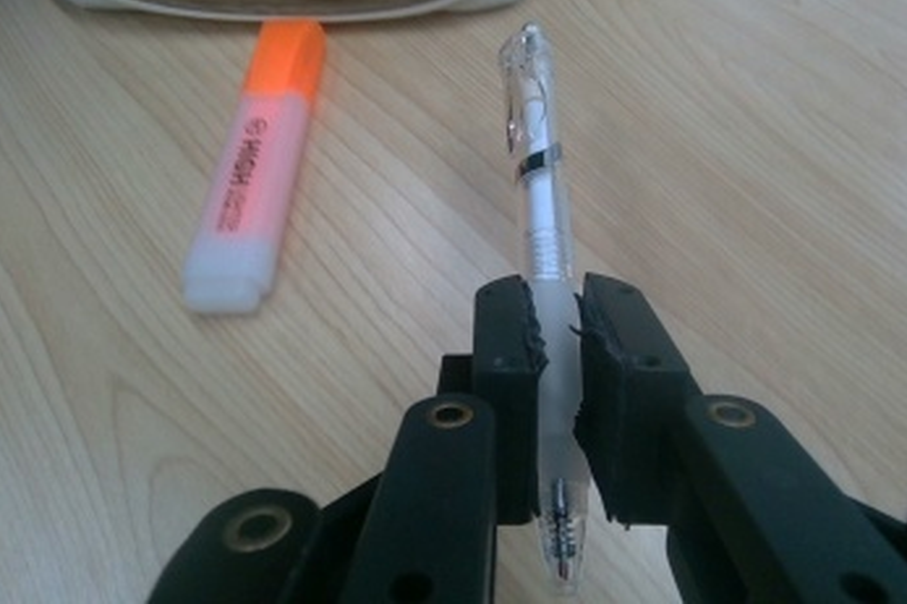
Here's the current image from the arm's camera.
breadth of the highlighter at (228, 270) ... 2.4 cm
